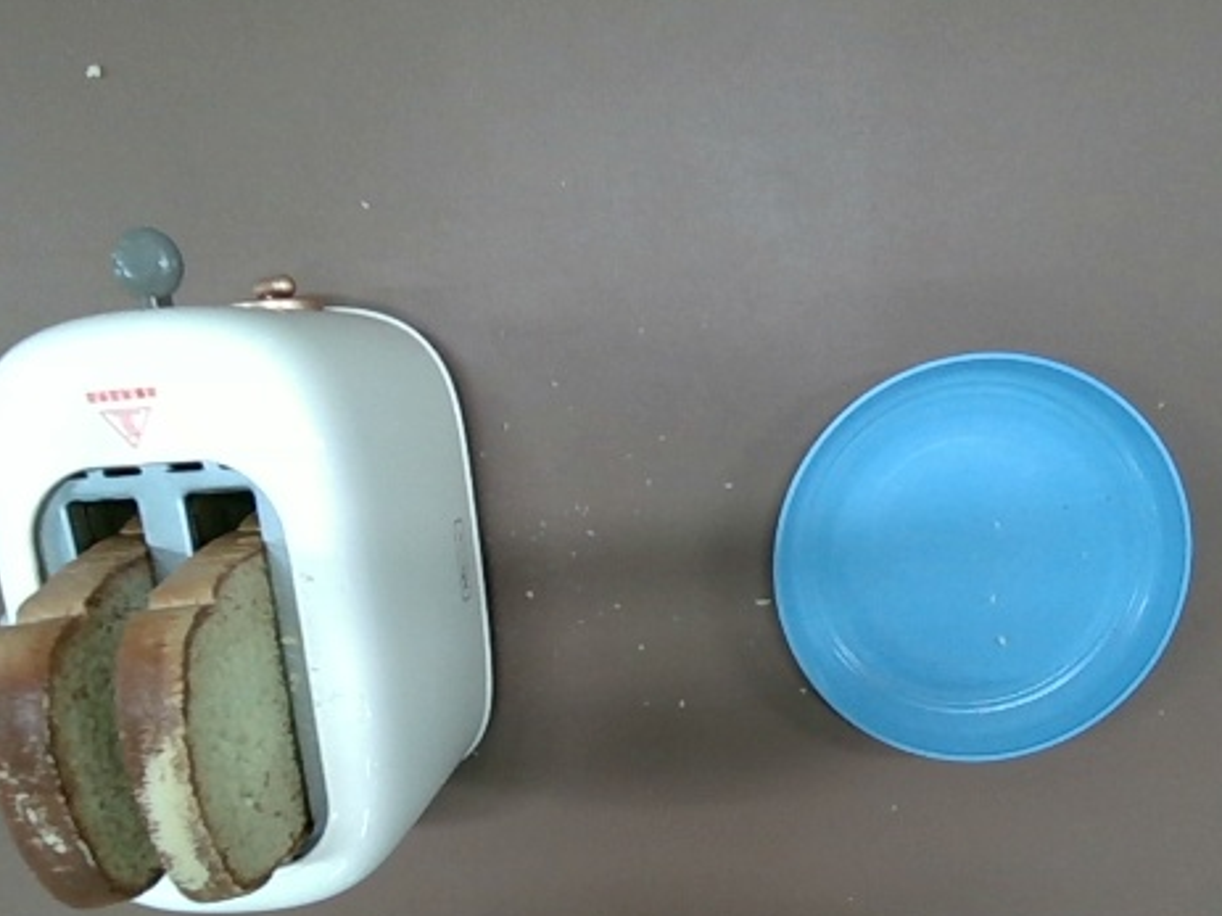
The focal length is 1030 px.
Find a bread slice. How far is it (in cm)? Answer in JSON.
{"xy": [43, 666], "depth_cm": 29.2}
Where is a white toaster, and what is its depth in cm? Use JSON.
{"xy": [302, 413], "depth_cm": 33.8}
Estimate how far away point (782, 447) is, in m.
0.495
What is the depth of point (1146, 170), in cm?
46.4
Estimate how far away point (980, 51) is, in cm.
45.4
